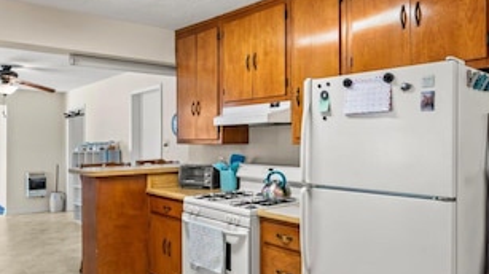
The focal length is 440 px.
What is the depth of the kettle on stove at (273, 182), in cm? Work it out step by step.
Edge pixels: (273, 168), (273, 200)
Actual span ≈ 24.2 cm
Span in the image = 200 - 168 = 32 px
Depth = focal length * actual span / span in the image = 440 * 24.2 / 32 = 332.8 cm
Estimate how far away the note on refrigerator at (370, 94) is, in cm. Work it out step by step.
Edge pixels: (344, 96), (391, 96)
Actual span ≈ 21.1 cm
Span in the image = 391 - 344 = 47 px
Depth = focal length * actual span / span in the image = 440 * 21.1 / 47 = 197.5 cm
